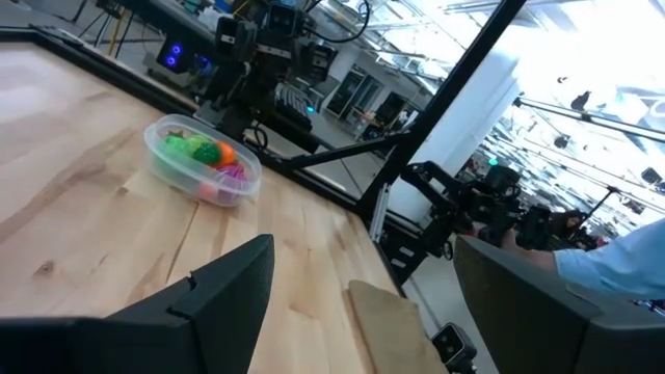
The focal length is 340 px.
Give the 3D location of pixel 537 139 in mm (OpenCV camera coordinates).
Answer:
(2588, -645, 4279)

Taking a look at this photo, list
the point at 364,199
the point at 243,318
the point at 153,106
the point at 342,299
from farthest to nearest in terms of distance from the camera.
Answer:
1. the point at 364,199
2. the point at 153,106
3. the point at 342,299
4. the point at 243,318

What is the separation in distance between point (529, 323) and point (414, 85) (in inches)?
202.44

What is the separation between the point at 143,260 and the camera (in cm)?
31.9

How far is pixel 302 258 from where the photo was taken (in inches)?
19.74

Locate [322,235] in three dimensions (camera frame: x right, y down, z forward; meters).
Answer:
(-0.024, 0.083, 0.619)

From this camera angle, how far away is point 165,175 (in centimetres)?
45.1

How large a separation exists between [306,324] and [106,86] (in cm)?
57.4

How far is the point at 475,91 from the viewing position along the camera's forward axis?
397.2cm

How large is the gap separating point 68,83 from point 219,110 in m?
0.277

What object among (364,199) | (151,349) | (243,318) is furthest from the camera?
(364,199)

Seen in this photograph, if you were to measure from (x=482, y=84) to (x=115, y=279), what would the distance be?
434.0cm

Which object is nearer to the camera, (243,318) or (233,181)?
(243,318)

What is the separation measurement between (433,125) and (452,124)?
3557mm

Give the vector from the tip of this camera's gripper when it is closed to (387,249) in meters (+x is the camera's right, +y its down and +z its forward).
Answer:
(0.127, 0.140, 0.789)

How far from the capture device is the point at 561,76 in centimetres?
396.6

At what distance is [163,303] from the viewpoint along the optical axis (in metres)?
0.062

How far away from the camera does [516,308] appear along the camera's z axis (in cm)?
7.6

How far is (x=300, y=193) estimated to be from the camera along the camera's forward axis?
74.2 cm

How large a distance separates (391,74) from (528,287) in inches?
200.80

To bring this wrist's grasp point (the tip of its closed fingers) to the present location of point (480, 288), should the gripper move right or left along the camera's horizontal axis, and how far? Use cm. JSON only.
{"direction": "right", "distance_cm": 2.9}

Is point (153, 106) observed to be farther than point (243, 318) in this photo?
Yes

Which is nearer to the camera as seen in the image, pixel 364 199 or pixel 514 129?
pixel 364 199

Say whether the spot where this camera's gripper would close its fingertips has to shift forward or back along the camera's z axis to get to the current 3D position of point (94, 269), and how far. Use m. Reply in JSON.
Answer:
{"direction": "forward", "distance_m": 0.170}

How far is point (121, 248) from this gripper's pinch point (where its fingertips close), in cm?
29.7

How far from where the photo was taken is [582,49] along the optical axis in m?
3.724

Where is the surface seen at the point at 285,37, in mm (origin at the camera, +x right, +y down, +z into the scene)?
(-84, -253, 557)
